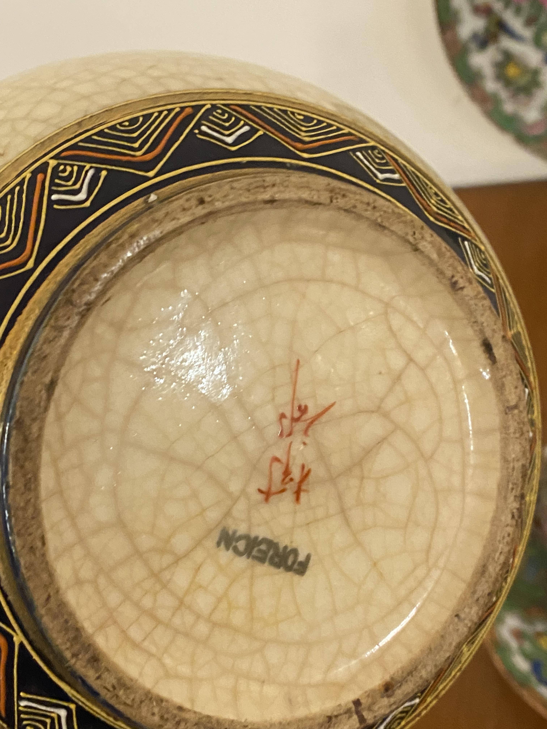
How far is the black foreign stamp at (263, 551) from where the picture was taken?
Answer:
~14.1 centimeters.
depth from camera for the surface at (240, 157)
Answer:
~13.5 centimeters.
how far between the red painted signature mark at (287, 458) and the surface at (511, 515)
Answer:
~3.8 centimeters.
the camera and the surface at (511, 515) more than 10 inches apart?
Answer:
No.
